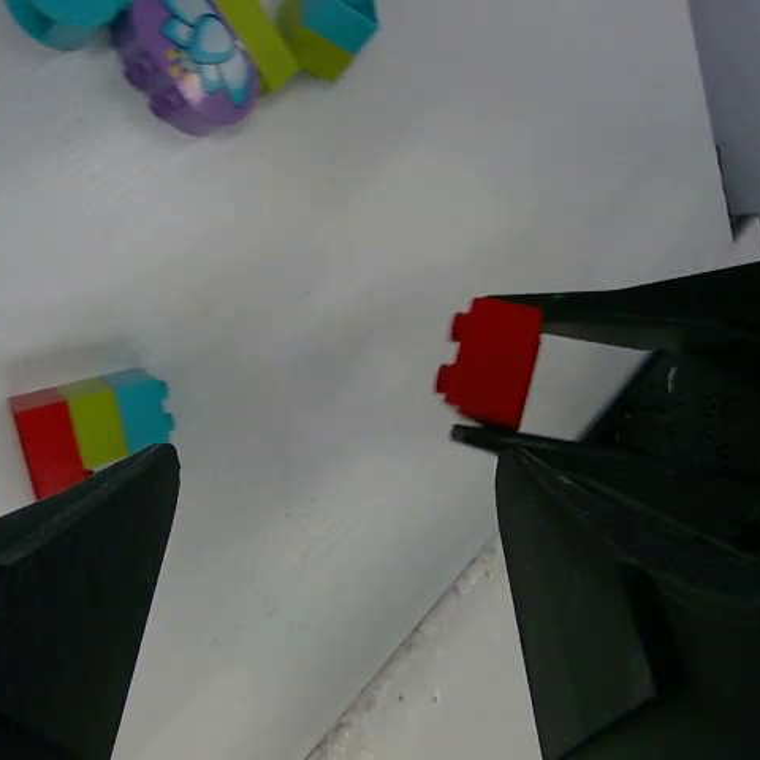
Q1. If the small red plastic brick seen at (x=485, y=383) started tipping sideways toward the lime green lego seen at (x=95, y=412), which side of the small red plastic brick seen at (x=485, y=383), left or right as the camera sees it, would need a brace?
A1. left

Q2. Sliding the small red plastic brick seen at (x=485, y=383) toward the lime green lego seen at (x=95, y=412)? Push it right or left, as the camera sees it?
A2. left

